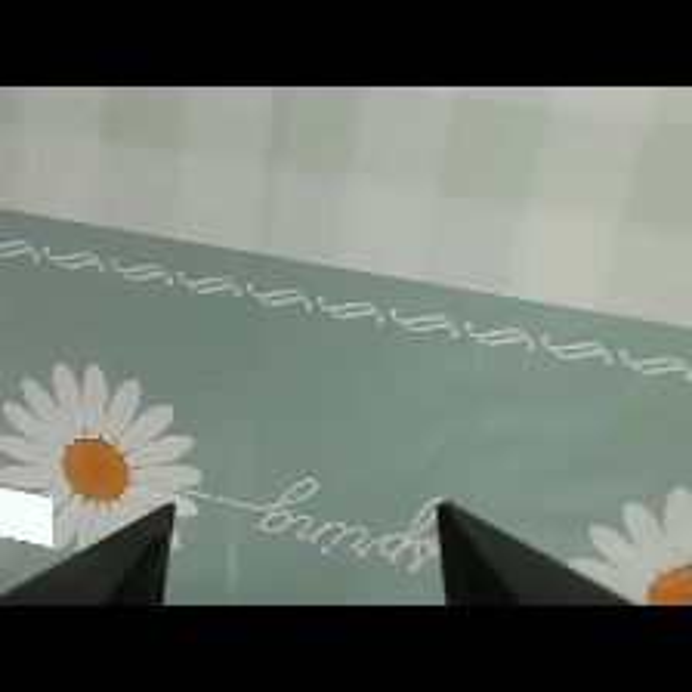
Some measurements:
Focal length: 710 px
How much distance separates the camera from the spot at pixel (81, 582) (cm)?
About 14.0 cm.
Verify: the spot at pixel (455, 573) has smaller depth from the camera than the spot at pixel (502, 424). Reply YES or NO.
YES.
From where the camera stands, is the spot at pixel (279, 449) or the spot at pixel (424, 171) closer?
The spot at pixel (424, 171).
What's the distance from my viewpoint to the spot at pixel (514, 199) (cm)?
About 31.6 cm.
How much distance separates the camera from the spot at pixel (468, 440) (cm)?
About 35.3 cm.
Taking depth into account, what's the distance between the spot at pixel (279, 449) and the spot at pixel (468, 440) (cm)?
About 9.7 cm.
